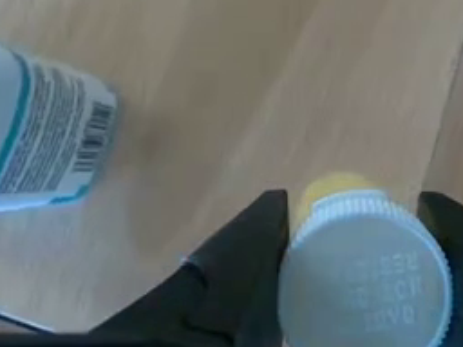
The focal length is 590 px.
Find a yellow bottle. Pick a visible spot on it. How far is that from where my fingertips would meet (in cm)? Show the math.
Where the fingertips would meet: at (364, 221), depth ≈ 11.0 cm
Yellow bottle: at (359, 286), depth ≈ 8.0 cm
Forward = object depth - fingertip depth = 8.0 - 11.0 = -3.0 cm
Right of the fingertips ≈ -0.3 cm
Down from the fingertips ≈ 0.4 cm
Distance = √(forward² + right² + down²) = √((-3.0)² + (-0.3)² + 0.4²) = 3.0 cm
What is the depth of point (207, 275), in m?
0.071
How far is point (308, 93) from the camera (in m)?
0.166
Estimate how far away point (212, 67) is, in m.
0.168
